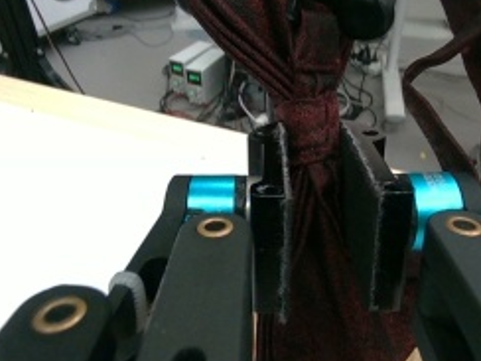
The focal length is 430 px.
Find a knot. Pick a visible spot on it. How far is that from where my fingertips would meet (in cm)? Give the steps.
Where the fingertips would meet: at (302, 168), depth ≈ 11.2 cm
Knot: at (306, 115), depth ≈ 9.9 cm
Ahead = object depth - fingertip depth = 9.9 - 11.2 = -1.3 cm
Right of the fingertips ≈ 0.0 cm
Down from the fingertips ≈ -1.3 cm
Distance = √(ahead² + right² + down²) = √((-1.3)² + 0.0² + (-1.3)²) = 1.8 cm
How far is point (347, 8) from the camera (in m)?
0.093
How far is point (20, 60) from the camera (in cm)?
122.2
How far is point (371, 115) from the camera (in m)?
1.636
